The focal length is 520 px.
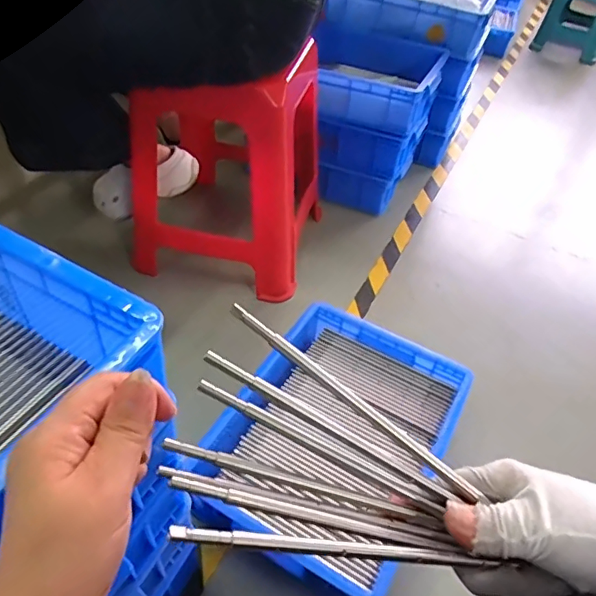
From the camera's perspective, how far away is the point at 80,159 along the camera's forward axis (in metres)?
0.951

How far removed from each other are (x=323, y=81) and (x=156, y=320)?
92.4 centimetres

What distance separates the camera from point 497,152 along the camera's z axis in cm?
160.9

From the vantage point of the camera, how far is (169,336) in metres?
1.043

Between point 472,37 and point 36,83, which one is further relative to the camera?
point 472,37

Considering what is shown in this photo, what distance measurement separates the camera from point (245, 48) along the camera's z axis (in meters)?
0.770

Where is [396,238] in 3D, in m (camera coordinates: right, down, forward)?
(0.241, -0.145, 1.258)

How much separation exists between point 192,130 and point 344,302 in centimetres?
53.7

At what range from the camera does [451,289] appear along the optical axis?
3.661ft

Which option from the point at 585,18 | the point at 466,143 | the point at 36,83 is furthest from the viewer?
the point at 585,18

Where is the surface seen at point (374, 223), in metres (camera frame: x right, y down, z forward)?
(0.191, -0.184, 1.280)

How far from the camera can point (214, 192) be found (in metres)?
1.264

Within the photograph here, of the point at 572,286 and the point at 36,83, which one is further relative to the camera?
the point at 572,286

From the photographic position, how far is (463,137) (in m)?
1.587

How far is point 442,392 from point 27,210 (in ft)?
4.156

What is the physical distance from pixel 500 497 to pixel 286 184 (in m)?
0.718

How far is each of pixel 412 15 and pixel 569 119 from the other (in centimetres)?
83.8

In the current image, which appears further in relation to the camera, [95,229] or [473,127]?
[473,127]

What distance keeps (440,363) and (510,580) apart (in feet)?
1.913

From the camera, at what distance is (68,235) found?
1137mm

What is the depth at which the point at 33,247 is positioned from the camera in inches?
15.10

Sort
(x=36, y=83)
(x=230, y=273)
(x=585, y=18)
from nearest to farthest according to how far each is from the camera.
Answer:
1. (x=36, y=83)
2. (x=230, y=273)
3. (x=585, y=18)

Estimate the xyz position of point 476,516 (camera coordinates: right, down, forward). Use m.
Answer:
(0.098, 0.121, 0.284)
